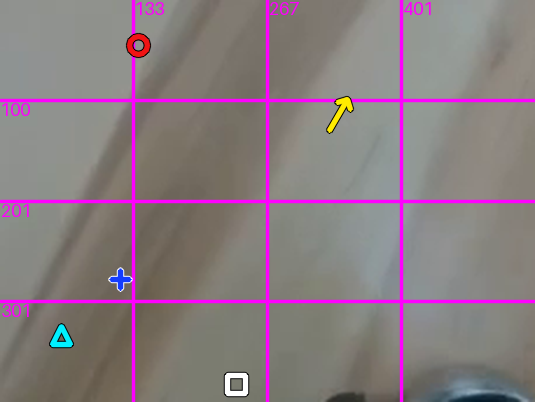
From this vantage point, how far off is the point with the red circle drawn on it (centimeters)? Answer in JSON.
{"answer_cm": 11.5}
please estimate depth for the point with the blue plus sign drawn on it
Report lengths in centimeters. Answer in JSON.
{"answer_cm": 11.0}
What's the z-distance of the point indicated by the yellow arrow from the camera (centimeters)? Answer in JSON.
{"answer_cm": 11.4}
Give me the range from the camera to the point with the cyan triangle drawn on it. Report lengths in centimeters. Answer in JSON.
{"answer_cm": 10.9}
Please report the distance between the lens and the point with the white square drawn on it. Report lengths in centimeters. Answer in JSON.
{"answer_cm": 10.8}
